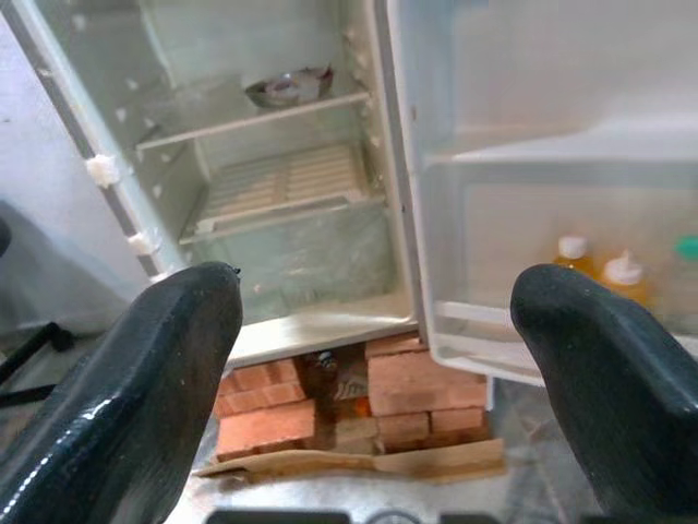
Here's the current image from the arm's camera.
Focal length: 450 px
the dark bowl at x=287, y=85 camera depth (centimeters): 69.5
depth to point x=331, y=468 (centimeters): 85.8
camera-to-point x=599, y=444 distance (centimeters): 7.5
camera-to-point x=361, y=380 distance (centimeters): 101.0
